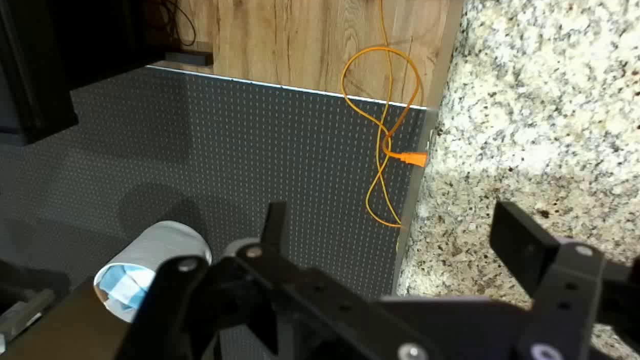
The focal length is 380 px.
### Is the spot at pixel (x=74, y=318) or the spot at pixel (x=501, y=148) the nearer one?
The spot at pixel (x=501, y=148) is closer to the camera.

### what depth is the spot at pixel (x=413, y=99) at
I'd say 125 cm.

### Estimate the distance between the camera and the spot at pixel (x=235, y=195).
Depth: 162 cm.

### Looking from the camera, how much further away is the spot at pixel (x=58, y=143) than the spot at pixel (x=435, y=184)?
130 cm more distance.

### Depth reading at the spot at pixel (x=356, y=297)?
About 9 cm from the camera.

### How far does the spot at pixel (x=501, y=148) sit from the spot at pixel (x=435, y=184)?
Estimated: 8 cm.

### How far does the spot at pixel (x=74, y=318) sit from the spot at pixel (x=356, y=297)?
The distance is about 201 cm.

